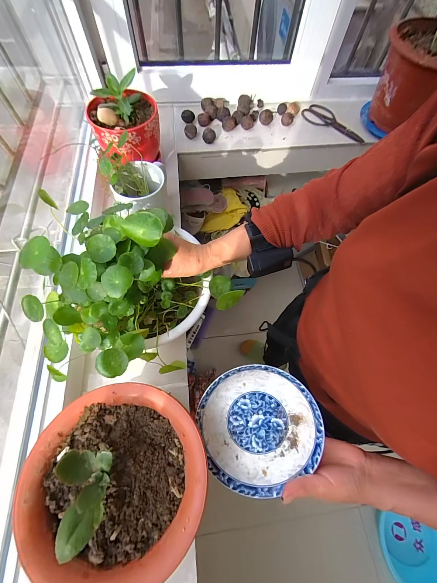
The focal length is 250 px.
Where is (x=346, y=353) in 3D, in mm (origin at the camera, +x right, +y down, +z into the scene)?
(144, 70, 288)

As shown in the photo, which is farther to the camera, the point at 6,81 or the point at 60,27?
the point at 6,81

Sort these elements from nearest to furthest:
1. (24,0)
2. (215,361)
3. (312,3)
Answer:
(24,0), (312,3), (215,361)

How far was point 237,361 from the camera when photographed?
51.13 inches

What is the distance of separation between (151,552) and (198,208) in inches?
30.32

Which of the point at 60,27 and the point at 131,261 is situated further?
the point at 60,27

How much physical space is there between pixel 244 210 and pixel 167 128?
0.351m

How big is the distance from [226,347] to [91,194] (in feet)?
3.228

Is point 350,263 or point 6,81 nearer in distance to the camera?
point 350,263

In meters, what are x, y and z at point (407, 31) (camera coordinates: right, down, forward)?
(0.445, -0.613, 0.600)

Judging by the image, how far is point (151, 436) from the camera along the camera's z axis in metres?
0.306

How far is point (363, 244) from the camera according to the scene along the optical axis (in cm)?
25.9

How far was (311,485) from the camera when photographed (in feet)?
0.943

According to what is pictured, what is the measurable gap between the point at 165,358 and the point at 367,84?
92.9cm

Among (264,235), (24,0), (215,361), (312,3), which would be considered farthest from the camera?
(215,361)

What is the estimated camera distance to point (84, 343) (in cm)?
34.5

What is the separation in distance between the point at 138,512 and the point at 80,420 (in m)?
0.117

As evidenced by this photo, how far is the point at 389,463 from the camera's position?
12.16 inches

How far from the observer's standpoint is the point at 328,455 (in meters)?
0.327

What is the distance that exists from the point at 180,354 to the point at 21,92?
2.968ft

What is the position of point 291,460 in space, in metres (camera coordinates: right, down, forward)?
(0.091, 0.211, 0.318)

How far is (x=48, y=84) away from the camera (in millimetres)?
896

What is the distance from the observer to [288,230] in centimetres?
38.6
